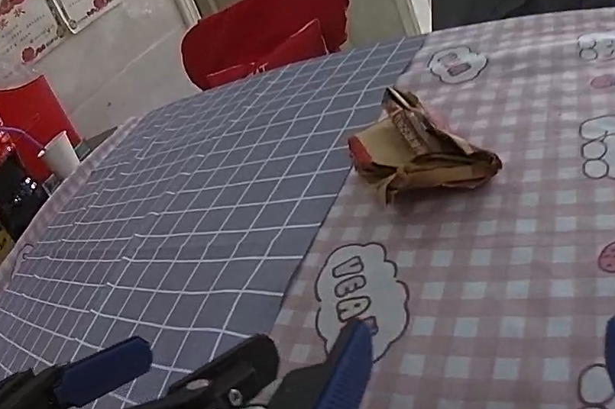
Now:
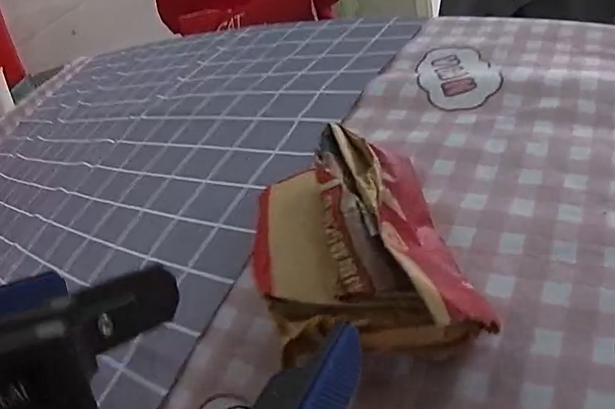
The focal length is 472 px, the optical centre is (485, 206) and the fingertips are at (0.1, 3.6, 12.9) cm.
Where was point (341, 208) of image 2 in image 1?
[407, 117]
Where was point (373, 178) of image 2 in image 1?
[420, 106]
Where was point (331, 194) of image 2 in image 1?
[400, 114]
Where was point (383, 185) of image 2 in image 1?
[427, 112]
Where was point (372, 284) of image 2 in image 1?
[430, 148]
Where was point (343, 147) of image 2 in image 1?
[398, 97]
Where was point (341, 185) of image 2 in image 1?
[403, 110]
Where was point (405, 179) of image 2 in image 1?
[437, 116]
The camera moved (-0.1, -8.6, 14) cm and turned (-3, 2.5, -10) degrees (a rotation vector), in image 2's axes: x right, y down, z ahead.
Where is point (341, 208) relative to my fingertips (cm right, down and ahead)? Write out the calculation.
In image 1: (407, 117)
Lens distortion: small
Without the rotation = (407, 117) rotated by (3, -2.5, 10) degrees = (404, 76)
Parallax in y = 76 - 208 = -132 px
Pixels from centre = 76 - 206 = -130 px
Depth = (focal length × move down - pixels from centre × move ahead) / parallax = (472 × (-8.6) - (-130) × 14) / (-132) = (-4059.2 - (-1820)) / (-132) = -2239.2 / (-132) = 17.0 cm
Right of the camera ≈ -5.4 cm
Down from the camera ≈ 0.1 cm
From the fingertips = (right, down, depth) - fingertips = (-5.4, 0.1, 17.0) - (0.1, 3.6, 12.9) = (-5.5, -3.5, 4.1) cm
Between the fingers? no
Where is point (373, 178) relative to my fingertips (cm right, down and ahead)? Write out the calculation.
In image 1: (420, 106)
Lens distortion: small
Without the rotation = (420, 106) rotated by (3, -2.5, 10) degrees = (419, 67)
Parallax in y = 67 - 178 = -111 px
Pixels from centre = 67 - 206 = -139 px
Depth = (focal length × move down - pixels from centre × move ahead) / parallax = (472 × (-8.6) - (-139) × 14) / (-111) = (-4059.2 - (-1946)) / (-111) = -2113.2 / (-111) = 19.0 cm
Right of the camera = (x - centre x) × depth / focal length = (373 - 485) × 19.0 / 472 = -4.5 cm
Down from the camera = (y - centre y) × depth / focal length = (178 - 206) × 19.0 / 472 = -1.1 cm
From the fingertips = (right, down, depth) - fingertips = (-4.5, -1.1, 19.0) - (0.1, 3.6, 12.9) = (-4.6, -4.7, 6.1) cm
Between the fingers? no
